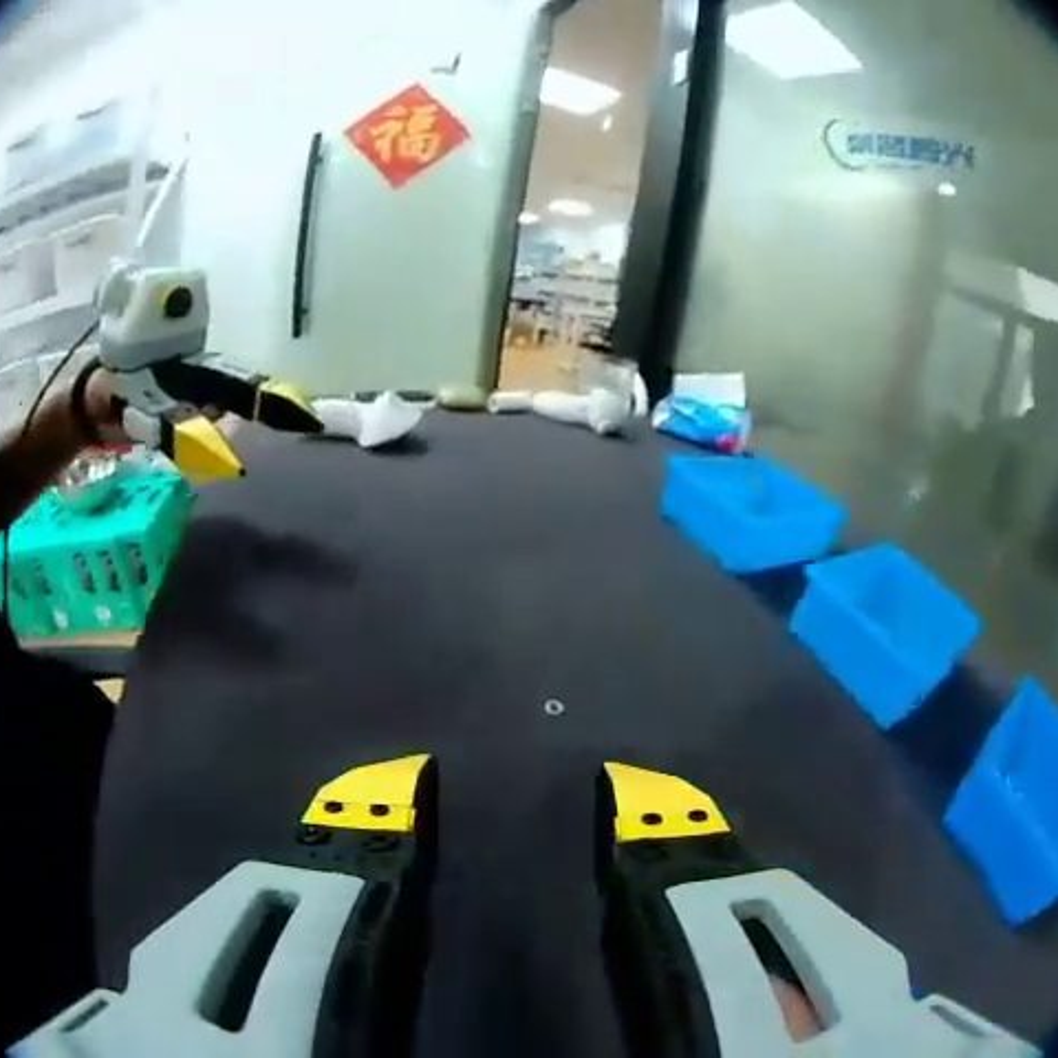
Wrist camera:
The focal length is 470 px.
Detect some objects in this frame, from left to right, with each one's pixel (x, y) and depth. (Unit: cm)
blue plastic packet: [693, 419], 61.1 cm
blue plastic bin: [752, 514], 45.4 cm
blue plastic bin: [876, 618], 32.2 cm

